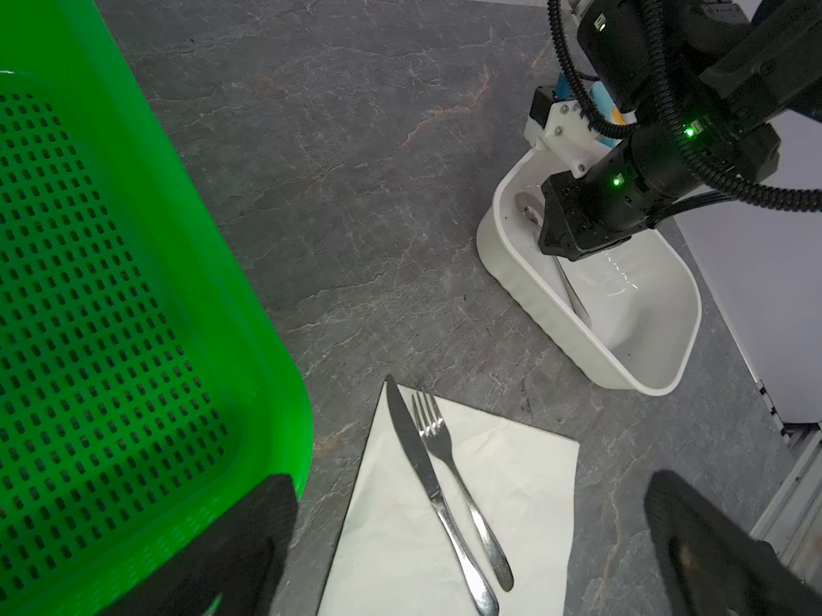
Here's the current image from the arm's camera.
Input: Is the left half of the image free of the part of the green perforated basket at (127, 406)? Answer in JSON.
Output: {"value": "no"}
Input: Does the left side of the frame lie nearer to the white tray at (636, 288) than the right side does? Answer in JSON.
Output: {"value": "no"}
Input: Where should a highlight box go to cover the white tray at (636, 288), right or left? Answer in JSON.
Output: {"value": "right"}
